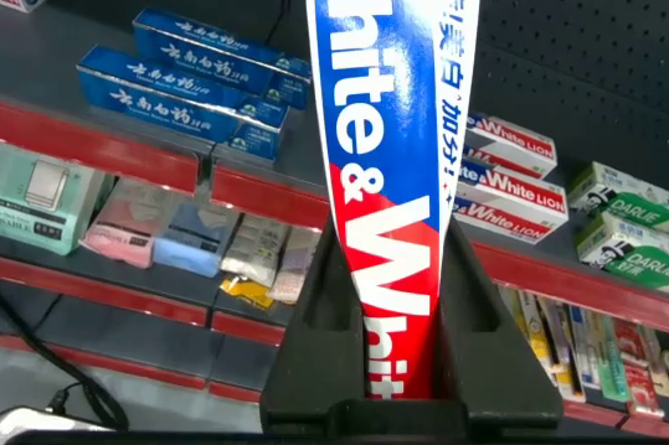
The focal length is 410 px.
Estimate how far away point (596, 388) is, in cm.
82.8
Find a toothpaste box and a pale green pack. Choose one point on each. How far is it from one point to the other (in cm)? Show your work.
Toothpaste box: pixel (179, 41), depth ≈ 41.8 cm
Pale green pack: pixel (623, 248), depth ≈ 42.3 cm
Gap across the image ≈ 50.6 cm
Depth gap = 42.3 - 41.8 = 0.5 cm
Distance = √(gap across the image² + depth gap²) = √(50.6² + 0.5²) = 50.6 cm
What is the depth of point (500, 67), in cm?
58.9
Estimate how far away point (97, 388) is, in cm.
101.6
